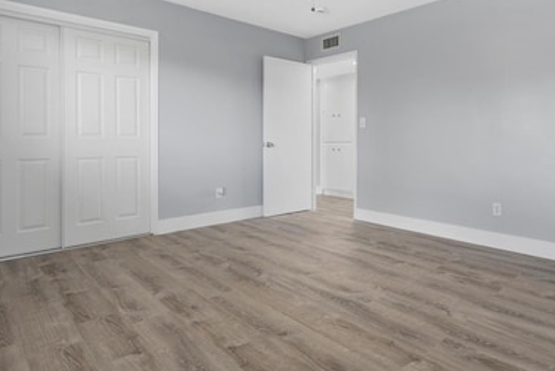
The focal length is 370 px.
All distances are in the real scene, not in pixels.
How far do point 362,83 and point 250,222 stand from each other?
2.26 m

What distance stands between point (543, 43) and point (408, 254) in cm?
223

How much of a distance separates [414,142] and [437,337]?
258 centimetres

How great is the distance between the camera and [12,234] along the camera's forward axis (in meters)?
3.47

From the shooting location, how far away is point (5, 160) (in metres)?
3.36

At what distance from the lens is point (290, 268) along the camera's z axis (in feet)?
10.0

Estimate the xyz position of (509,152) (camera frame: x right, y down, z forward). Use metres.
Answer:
(2.21, -0.31, 3.28)

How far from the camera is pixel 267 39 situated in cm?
486

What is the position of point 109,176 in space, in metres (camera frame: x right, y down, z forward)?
(-1.66, -0.12, 3.91)

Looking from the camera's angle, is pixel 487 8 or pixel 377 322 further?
pixel 487 8

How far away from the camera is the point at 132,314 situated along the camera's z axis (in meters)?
2.35

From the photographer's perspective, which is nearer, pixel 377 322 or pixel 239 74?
pixel 377 322

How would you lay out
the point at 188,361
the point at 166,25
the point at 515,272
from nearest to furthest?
the point at 188,361 < the point at 515,272 < the point at 166,25

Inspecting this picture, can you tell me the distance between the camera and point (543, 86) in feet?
9.79

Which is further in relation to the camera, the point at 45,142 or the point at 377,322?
the point at 45,142

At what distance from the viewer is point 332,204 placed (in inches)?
242

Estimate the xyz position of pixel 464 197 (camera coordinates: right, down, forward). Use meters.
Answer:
(1.94, 0.11, 3.67)

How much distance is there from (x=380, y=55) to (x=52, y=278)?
12.9ft

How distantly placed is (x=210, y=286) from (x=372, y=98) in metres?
2.99

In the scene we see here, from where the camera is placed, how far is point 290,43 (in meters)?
5.12

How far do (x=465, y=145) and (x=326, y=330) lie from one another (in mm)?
2551

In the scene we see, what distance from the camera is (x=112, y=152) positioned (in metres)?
3.90

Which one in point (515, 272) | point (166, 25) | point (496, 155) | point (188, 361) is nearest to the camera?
point (188, 361)
